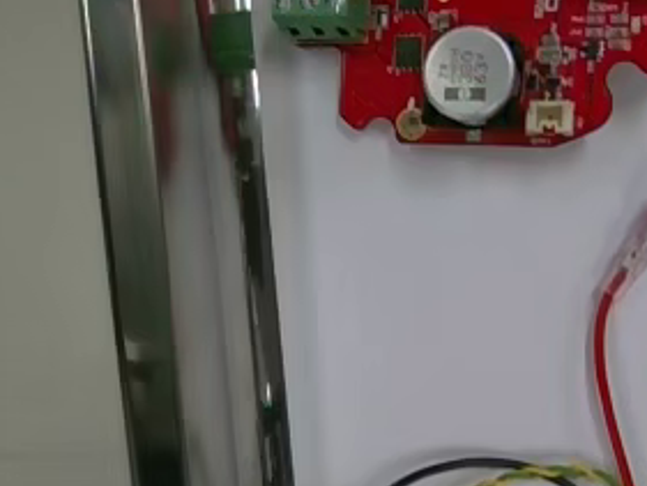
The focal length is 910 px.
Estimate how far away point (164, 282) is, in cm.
16.4
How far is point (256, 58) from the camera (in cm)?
18.5
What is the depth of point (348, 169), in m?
0.185
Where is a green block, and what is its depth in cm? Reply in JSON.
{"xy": [298, 10], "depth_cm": 16.8}
